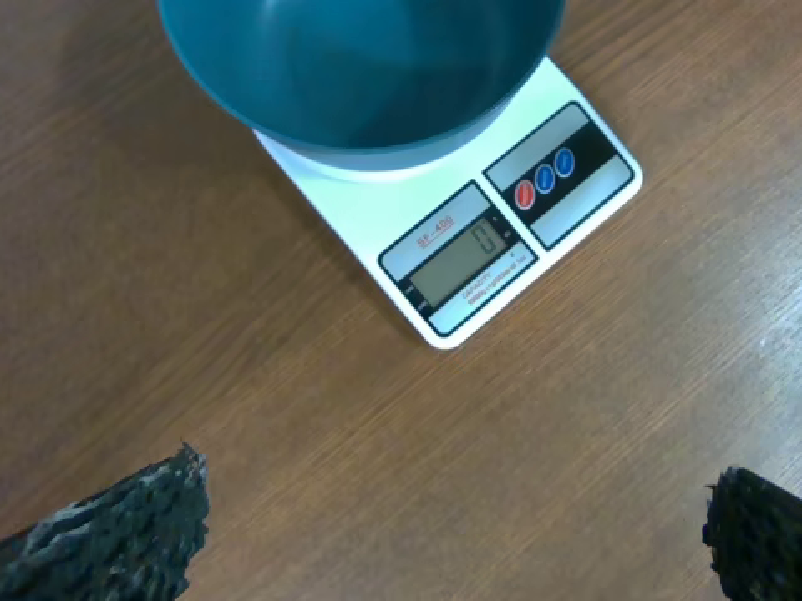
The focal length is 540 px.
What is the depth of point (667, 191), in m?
0.32
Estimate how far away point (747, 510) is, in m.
0.09
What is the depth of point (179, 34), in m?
0.21
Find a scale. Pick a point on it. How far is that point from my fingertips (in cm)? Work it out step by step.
Where the fingertips would meet: at (462, 493), depth ≈ 9.5 cm
Scale: at (456, 226), depth ≈ 29.0 cm
Forward = object depth − fingertip depth = 29.0 − 9.5 = 19.5 cm
Right of the fingertips ≈ -0.5 cm
Down from the fingertips ≈ -7.4 cm
Distance = √(forward² + right² + down²) = √(19.5² + (-0.5)² + (-7.4)²) = 20.9 cm
